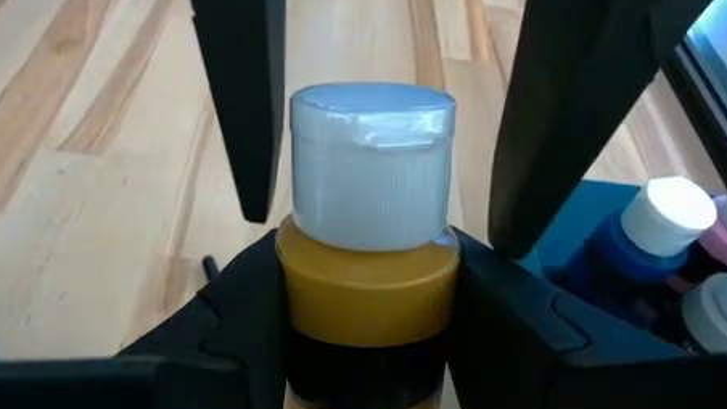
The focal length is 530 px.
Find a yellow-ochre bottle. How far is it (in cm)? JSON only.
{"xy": [367, 247], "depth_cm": 7.9}
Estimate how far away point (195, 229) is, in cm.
29.5
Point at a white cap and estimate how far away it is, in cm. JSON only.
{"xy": [370, 128], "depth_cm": 7.3}
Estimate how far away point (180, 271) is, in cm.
27.7
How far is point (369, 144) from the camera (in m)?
0.074
